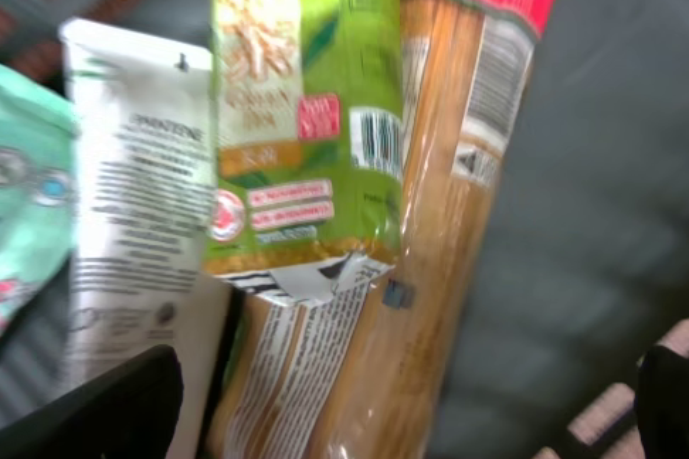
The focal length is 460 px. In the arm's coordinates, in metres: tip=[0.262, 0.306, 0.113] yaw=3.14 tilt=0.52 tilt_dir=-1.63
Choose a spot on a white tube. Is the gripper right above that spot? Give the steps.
White tube: pixel (136, 74)
Where the gripper would land: (392, 320)
Error right in the picture: about -0.087 m
Error up in the picture: about 0.082 m
Picture right, in the arm's axes = (cos(yaw), sin(yaw)) = (cos(3.14), sin(3.14)) = (-1.000, 0.002)
Picture up, in the arm's axes = (-sin(yaw), cos(yaw)) = (-0.002, -1.000)
Move = error right * picture right + error up * picture up = -0.087 * (-1.000, 0.002) + 0.082 * (-0.002, -1.000) = (0.087, -0.082) m
New position = tip + move = (0.262, 0.306) + (0.087, -0.082) = (0.349, 0.224) m
Length of the move = sqrt(0.087^2 + (-0.082)^2) = 0.120 m
Lined up (within 0.02 m)? 0.120 >= 0.02, so no
